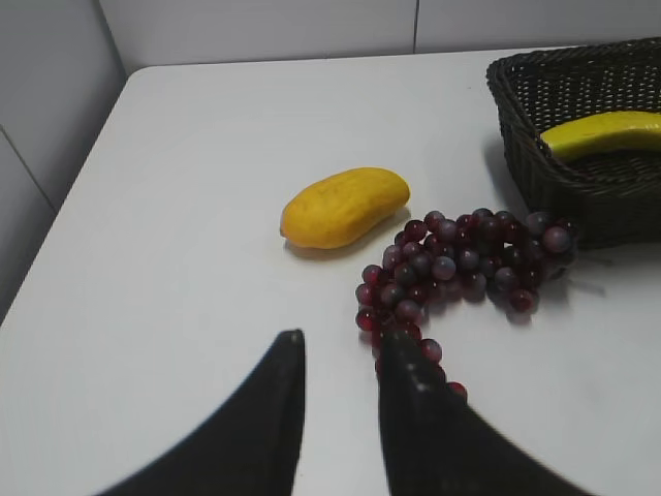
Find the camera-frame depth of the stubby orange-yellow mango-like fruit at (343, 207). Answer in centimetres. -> Roughly 41.8 centimetres
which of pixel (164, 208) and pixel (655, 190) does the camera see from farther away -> Pixel (164, 208)
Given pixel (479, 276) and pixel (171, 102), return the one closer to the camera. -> Pixel (479, 276)
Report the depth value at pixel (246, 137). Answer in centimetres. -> Roughly 57.0 centimetres
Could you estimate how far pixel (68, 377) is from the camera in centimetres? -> Roughly 36.8 centimetres
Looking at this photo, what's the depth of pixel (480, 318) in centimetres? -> Roughly 39.7 centimetres
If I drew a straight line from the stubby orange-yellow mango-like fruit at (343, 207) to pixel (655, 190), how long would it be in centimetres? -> Roughly 23.1 centimetres
